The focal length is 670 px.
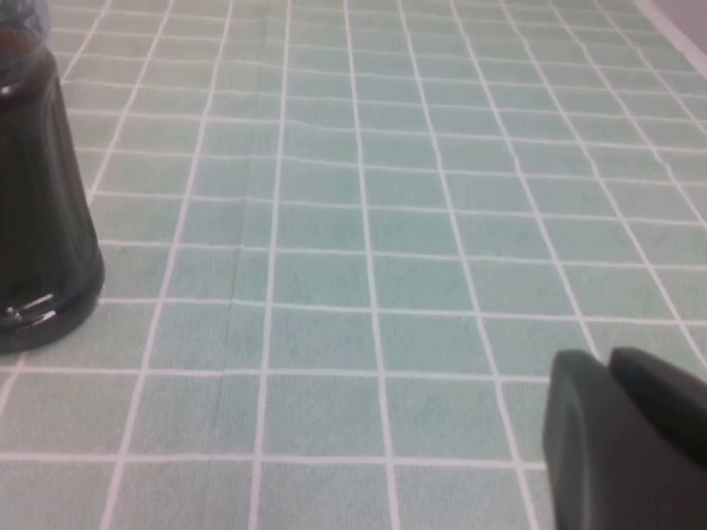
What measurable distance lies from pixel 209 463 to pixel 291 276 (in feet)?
0.38

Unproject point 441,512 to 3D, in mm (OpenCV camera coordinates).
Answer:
(34, 90, 258)

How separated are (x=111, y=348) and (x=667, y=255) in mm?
314

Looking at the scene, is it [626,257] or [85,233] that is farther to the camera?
[626,257]

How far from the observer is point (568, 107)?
1.749 feet

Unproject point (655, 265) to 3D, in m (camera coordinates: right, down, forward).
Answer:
(0.176, -0.008, 0.391)

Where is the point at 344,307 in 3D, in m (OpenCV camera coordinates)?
(-0.004, 0.014, 0.339)

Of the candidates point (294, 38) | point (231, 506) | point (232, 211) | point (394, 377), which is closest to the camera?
point (231, 506)

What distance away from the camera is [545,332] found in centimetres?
34.0

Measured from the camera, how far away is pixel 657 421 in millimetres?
92

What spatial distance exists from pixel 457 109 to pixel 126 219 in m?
0.27

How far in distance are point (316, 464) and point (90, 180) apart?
233 millimetres

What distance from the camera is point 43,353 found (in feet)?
0.98

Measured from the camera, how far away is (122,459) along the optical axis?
262 mm

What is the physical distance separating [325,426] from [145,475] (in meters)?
0.07

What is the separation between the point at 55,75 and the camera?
0.26m

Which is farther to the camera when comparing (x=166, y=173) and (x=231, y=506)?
(x=166, y=173)

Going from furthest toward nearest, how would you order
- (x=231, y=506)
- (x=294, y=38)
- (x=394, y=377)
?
(x=294, y=38), (x=394, y=377), (x=231, y=506)

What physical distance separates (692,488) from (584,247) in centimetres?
33.8

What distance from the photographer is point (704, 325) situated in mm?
357

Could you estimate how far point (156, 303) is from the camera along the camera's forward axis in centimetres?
32.8

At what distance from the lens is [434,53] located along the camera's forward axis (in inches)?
23.21

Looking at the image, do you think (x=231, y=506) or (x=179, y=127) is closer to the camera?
(x=231, y=506)
